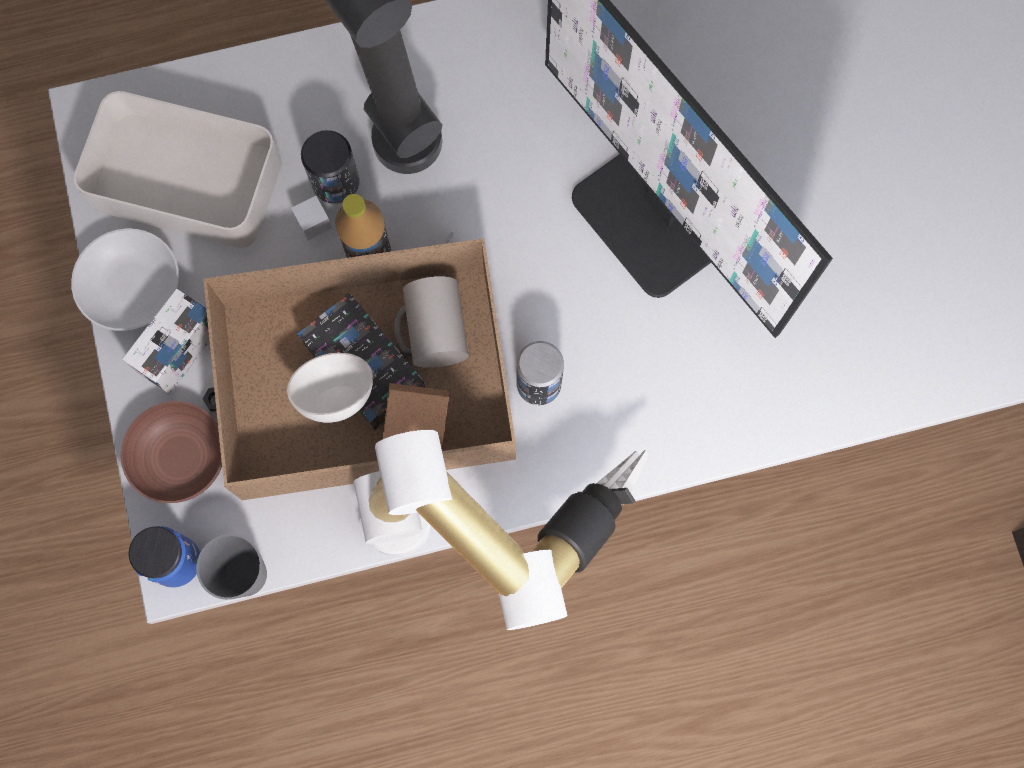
Prompt: Estimate the distance between the camera and the can at 539,372. Use cm.
Response: 183

Prompt: What's the camera's distance to the bowl at 330,387 in cm?
Response: 189

Prompt: Depth estimate for the bottle at 361,227, please. Use cm.
Response: 183

Prompt: Report the depth value at the surface at 313,442. Use cm.
Response: 193

Prompt: What's the distance from my viewpoint to the surface at 235,320 in cm?
Response: 198

Prompt: Would you say the surface at 910,57 sits under 500cm away from the camera?
Response: Yes

Prompt: Find the distance between the surface at 232,597 and the camera. Use cm.
Response: 177

Prompt: The surface at 287,202 is how far from the camera in cm?
Response: 202

